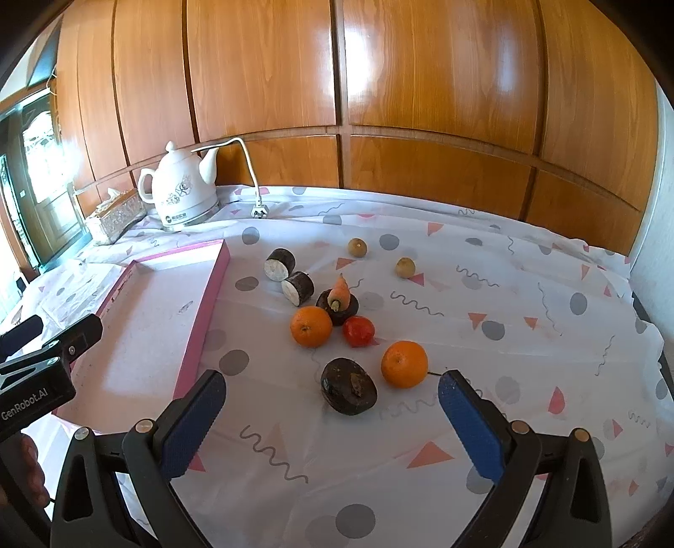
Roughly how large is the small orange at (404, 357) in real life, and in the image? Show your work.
Physical span ≈ 4.0 cm
Opposite edges: (404, 340), (404, 388)
Apparent span = 388 − 340 = 48 px
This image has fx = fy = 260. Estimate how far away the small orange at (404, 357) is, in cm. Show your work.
Distance from the camera = focal length × physical span / apparent span = 260 × 4.0 / 48 = 21.7 cm
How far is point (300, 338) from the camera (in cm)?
23.5
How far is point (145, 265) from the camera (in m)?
0.355
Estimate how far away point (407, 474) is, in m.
0.150
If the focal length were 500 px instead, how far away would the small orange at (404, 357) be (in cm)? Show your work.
Distance from the camera = focal length × physical span / apparent span = 500 × 4.0 / 48 = 41.7 cm
